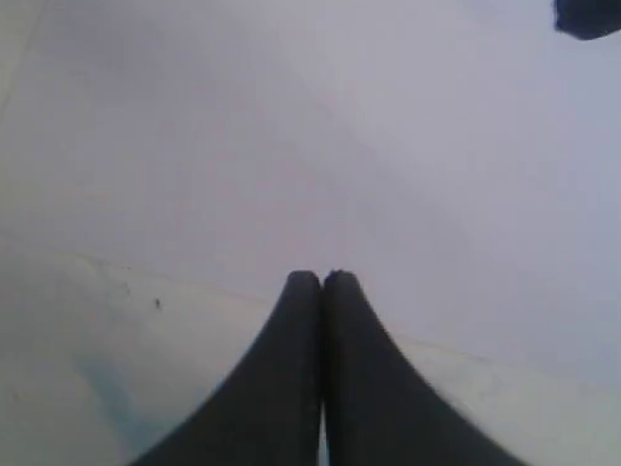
**Question:** To center the paper at column 281, row 74 on the gripper's axis, what sideways and vertical motion is required?
**Answer:** left: 15 millimetres, up: 13 millimetres

